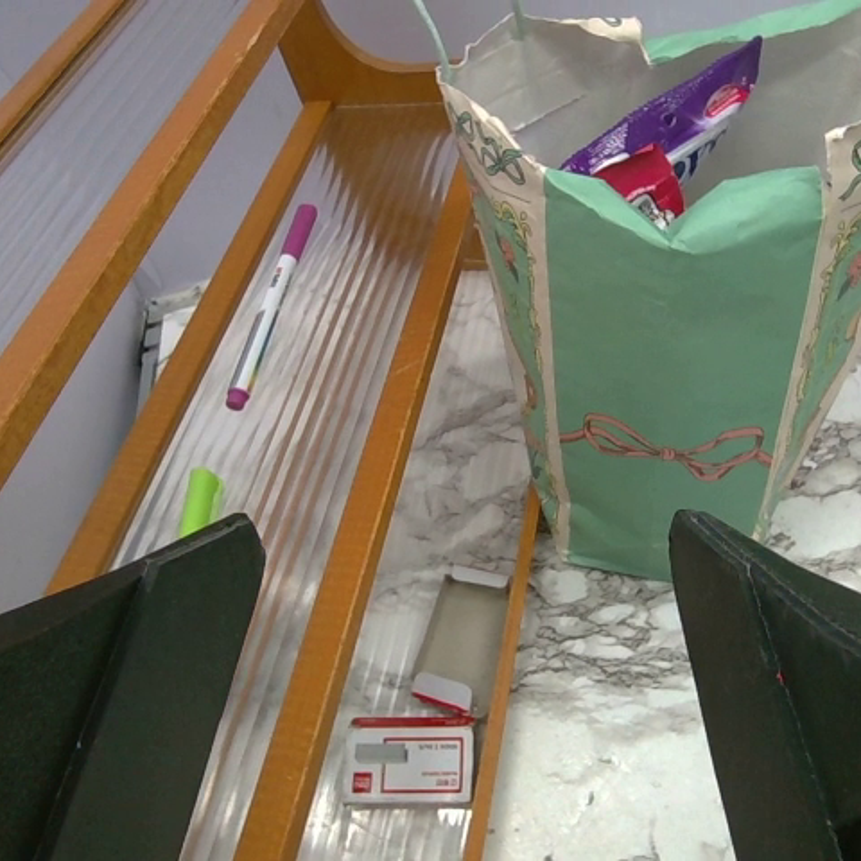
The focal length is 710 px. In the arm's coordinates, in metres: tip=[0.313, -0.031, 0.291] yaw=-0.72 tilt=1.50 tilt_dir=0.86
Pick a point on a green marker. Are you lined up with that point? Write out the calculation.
Green marker: at (207, 488)
Where the gripper would land, going straight down: (573, 776)
Offset right in the picture ≈ -0.144 m
Offset up in the picture ≈ 0.094 m
Picture right, in the arm's axes = (cos(yaw), sin(yaw)) = (cos(-0.72), sin(-0.72)) = (0.752, -0.659)
Picture up, in the arm's axes = (-sin(yaw), cos(yaw)) = (0.659, 0.752)
Move = offset right × picture right + offset up × picture up = -0.144 × (0.752, -0.659) + 0.094 × (0.659, 0.752) = (-0.046, 0.166) m
New position = tip + move = (0.313, -0.031) + (-0.046, 0.166) = (0.267, 0.135) m
Length of the move = √((-0.046)² + 0.166²) = 0.172 m
Lined up (within 0.02 m)? 0.172 ≥ 0.02, so no
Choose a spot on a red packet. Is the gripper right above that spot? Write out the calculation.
Red packet: at (644, 178)
Where the gripper would land, going straight down: (573, 776)
Offset right in the picture ≈ 0.061 m
Offset up in the picture ≈ 0.184 m
Picture right, in the arm's axes = (cos(yaw), sin(yaw)) = (cos(-0.72), sin(-0.72)) = (0.752, -0.659)
Picture up, in the arm's axes = (-sin(yaw), cos(yaw)) = (0.659, 0.752)
Move = offset right × picture right + offset up × picture up = 0.061 × (0.752, -0.659) + 0.184 × (0.659, 0.752) = (0.167, 0.098) m
New position = tip + move = (0.313, -0.031) + (0.167, 0.098) = (0.480, 0.067) m
Length of the move = √(0.167² + 0.098²) = 0.194 m
Lined up (within 0.02 m)? 0.194 ≥ 0.02, so no
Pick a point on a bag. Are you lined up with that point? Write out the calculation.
Bag: at (680, 357)
Where the gripper would land, going straight down: (573, 776)
Offset right in the picture ≈ 0.066 m
Offset up in the picture ≈ 0.115 m
Picture right, in the arm's axes = (cos(yaw), sin(yaw)) = (cos(-0.72), sin(-0.72)) = (0.752, -0.659)
Picture up, in the arm's axes = (-sin(yaw), cos(yaw)) = (0.659, 0.752)
Move = offset right × picture right + offset up × picture up = 0.066 × (0.752, -0.659) + 0.115 × (0.659, 0.752) = (0.125, 0.043) m
New position = tip + move = (0.313, -0.031) + (0.125, 0.043) = (0.438, 0.012) m
Length of the move = √(0.125² + 0.043²) = 0.132 m
Lined up (within 0.02 m)? 0.132 ≥ 0.02, so no
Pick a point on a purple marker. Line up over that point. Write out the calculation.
Purple marker: at (305, 214)
Where the gripper would land, going straight down: (573, 776)
Offset right in the picture ≈ -0.122 m
Offset up in the picture ≈ 0.274 m
Picture right, in the arm's axes = (cos(yaw), sin(yaw)) = (cos(-0.72), sin(-0.72)) = (0.752, -0.659)
Picture up, in the arm's axes = (-sin(yaw), cos(yaw)) = (0.659, 0.752)
Move = offset right × picture right + offset up × picture up = -0.122 × (0.752, -0.659) + 0.274 × (0.659, 0.752) = (0.089, 0.286) m
New position = tip + move = (0.313, -0.031) + (0.089, 0.286) = (0.402, 0.255) m
Length of the move = √(0.089² + 0.286²) = 0.300 m
Lined up already (within 0.02 m)? 0.300 ≥ 0.02, so no
